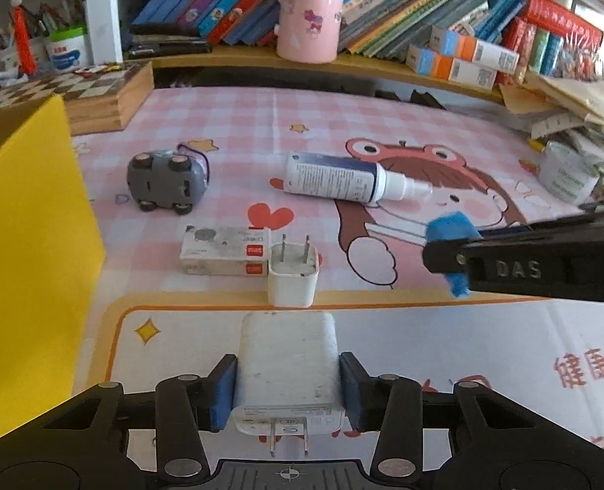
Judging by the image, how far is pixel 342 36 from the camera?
1.621 feet

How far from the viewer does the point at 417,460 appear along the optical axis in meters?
0.059

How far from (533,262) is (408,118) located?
15.09 inches

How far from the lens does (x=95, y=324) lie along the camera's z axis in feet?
0.595

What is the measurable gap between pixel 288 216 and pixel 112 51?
1.264ft

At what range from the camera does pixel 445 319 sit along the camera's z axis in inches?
8.27

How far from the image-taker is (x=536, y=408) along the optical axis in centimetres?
16.7

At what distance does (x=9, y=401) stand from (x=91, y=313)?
0.095 metres

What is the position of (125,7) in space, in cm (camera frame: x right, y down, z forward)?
(-25.4, -35.9, 40.8)

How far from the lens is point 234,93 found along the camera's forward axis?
0.442 metres

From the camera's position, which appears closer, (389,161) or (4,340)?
(4,340)

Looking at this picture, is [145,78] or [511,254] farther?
[145,78]

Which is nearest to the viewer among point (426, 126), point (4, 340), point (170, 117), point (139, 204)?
point (4, 340)

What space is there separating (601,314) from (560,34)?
570 millimetres

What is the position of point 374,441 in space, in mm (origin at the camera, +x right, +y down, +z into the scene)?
(35, 93, 153)

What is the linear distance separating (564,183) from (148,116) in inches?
19.33

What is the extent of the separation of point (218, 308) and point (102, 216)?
12.8 cm

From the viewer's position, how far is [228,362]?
123mm

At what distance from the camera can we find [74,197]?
170 millimetres

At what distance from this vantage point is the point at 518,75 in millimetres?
483

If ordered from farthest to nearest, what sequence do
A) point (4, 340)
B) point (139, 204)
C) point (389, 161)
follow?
point (389, 161), point (139, 204), point (4, 340)

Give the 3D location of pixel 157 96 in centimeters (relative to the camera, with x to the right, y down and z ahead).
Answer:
(-18.8, -19.9, 42.6)

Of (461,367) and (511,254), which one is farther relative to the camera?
(461,367)
